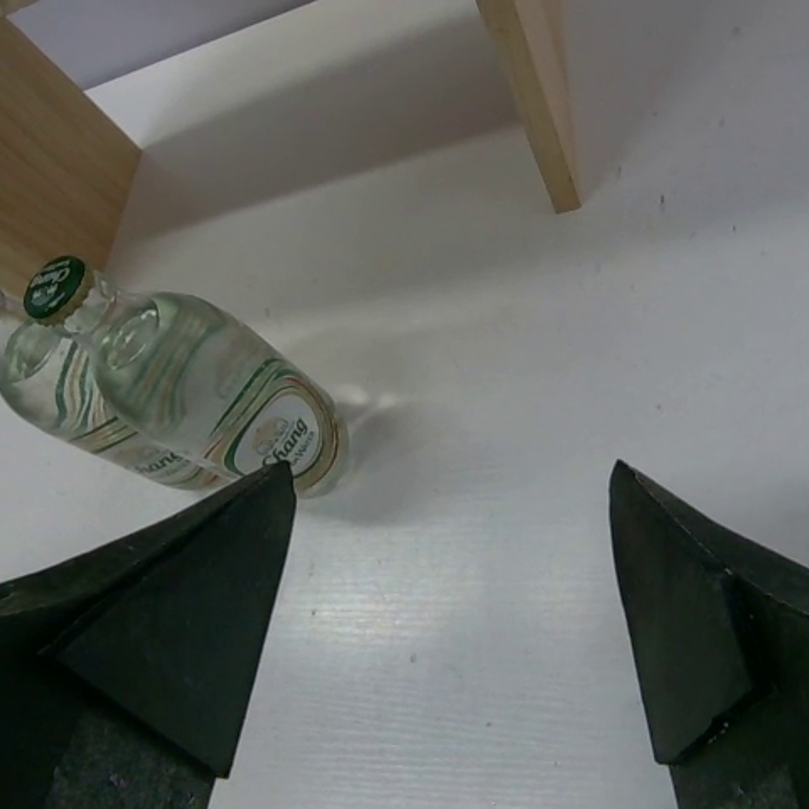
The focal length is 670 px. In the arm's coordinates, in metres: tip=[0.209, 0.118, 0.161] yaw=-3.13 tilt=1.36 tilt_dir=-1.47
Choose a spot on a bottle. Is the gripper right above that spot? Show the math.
Bottle: at (41, 371)
Spot straight below the gripper: (601, 602)
Gap right in the picture ~ -0.208 m
Gap up in the picture ~ 0.086 m
Picture right, in the arm's axes = (cos(yaw), sin(yaw)) = (cos(-3.13), sin(-3.13)) = (-1.000, -0.012)
Picture up, in the arm's axes = (-sin(yaw), cos(yaw)) = (0.012, -1.000)
Move = gap right * picture right + gap up * picture up = -0.208 * (-1.000, -0.012) + 0.086 * (0.012, -1.000) = (0.209, -0.084) m
Goal = tip + move = (0.209, 0.118) + (0.209, -0.084) = (0.418, 0.034) m
Distance to move = sqrt(0.209**2 + (-0.084)**2) = 0.225 m
Lined up (within 0.02 m)? 0.225 >= 0.02, so no
